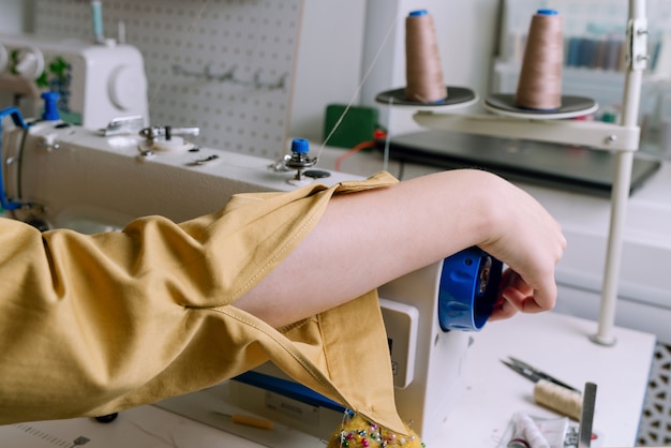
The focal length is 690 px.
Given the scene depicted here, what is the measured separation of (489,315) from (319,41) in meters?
0.96

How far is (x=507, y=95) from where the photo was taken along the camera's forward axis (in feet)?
3.90

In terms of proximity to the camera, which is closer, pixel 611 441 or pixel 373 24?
pixel 611 441

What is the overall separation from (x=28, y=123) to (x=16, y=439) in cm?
46

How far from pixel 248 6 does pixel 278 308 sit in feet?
3.68

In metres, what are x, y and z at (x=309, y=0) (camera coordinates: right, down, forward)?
(-0.06, -0.52, 1.61)

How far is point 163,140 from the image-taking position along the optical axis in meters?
0.93

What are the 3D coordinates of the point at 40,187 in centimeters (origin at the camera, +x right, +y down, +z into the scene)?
(-43, -5, 101)

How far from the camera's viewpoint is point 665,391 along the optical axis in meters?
1.26

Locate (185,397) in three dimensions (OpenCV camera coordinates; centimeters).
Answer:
(-19, 23, 90)

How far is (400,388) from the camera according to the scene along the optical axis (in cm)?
80

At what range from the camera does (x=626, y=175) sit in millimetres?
1050

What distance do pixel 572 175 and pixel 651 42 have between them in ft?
2.07

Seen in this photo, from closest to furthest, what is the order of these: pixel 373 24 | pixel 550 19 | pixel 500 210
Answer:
1. pixel 500 210
2. pixel 550 19
3. pixel 373 24

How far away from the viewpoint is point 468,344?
39.8 inches

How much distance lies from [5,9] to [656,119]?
1725 millimetres

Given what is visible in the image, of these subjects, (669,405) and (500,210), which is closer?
(500,210)

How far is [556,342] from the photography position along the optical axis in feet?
3.69

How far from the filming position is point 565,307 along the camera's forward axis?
4.29 ft

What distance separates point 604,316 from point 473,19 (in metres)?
0.99

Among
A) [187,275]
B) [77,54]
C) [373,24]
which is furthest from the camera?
[373,24]

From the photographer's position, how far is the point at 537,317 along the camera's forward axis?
1210mm
